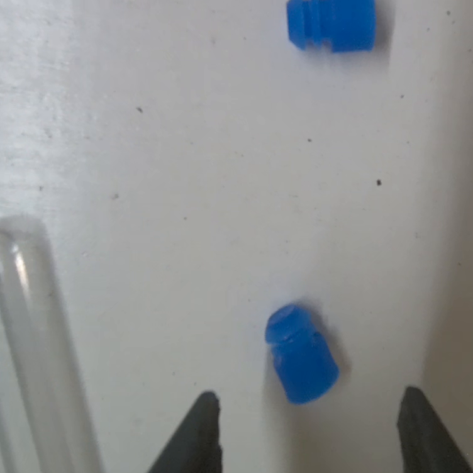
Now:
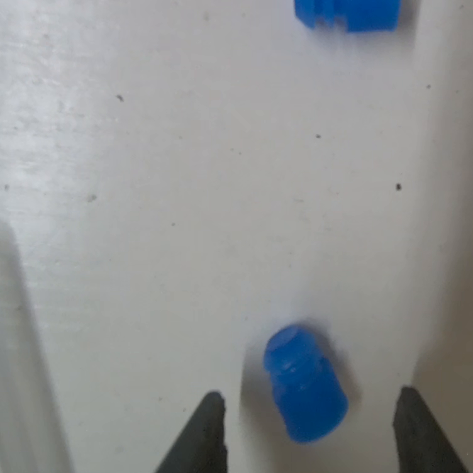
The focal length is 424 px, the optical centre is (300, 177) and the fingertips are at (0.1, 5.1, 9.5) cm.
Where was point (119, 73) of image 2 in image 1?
[138, 89]
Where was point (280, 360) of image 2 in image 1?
[279, 333]
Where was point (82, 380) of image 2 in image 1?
[105, 358]
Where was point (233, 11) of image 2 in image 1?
[235, 35]
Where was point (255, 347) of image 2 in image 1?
[257, 324]
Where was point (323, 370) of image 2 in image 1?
[317, 342]
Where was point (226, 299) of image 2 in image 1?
[232, 283]
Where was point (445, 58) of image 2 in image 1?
[416, 73]
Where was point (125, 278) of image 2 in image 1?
[143, 267]
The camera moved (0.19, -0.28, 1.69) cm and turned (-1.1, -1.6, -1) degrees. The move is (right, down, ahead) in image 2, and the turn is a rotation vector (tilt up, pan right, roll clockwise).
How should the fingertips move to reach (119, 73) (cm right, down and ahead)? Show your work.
Same point in image 1: (138, 89)
Lens distortion: small
Without the rotation = (138, 89) rotated by (1.1, 1.6, 1) degrees = (152, 79)
Shift in x = 152 - 119 = 33 px
Pixels from centre = 152 - 300 = -148 px
Depth = (focal length × move right - pixels from centre × move ahead) / shift = (424 × 0.19 - (-148) × 1.69) / 33 = (80.56 - (-250.12)) / 33 = 330.68 / 33 = 10.0 cm
Right of the camera ≈ -4.3 cm
Down from the camera ≈ -2.3 cm
Offset = (right, down, depth) - fingertips = (-4.3, -2.3, 10.0) - (0.1, 5.1, 9.5) = (-4.4, -7.4, 0.5) cm
Between the fingers? no
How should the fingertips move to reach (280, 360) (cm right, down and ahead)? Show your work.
Same point in image 1: (279, 333)
Lens distortion: small
Without the rotation = (279, 333) rotated by (1.1, 1.6, 1) degrees = (288, 323)
Shift in y = 323 - 360 = -37 px
Pixels from centre = 323 - 177 = 146 px
Depth = (focal length × move down - pixels from centre × move ahead) / shift = (424 × (-0.28) - 146 × 1.69) / (-37) = (-118.72 - 246.74) / (-37) = -365.46 / (-37) = 9.9 cm
Right of the camera ≈ -0.5 cm
Down from the camera ≈ 4.0 cm
Offset = (right, down, depth) - fingertips = (-0.5, 4.0, 9.9) - (0.1, 5.1, 9.5) = (-0.6, -1.1, 0.4) cm
Between the fingers? maybe
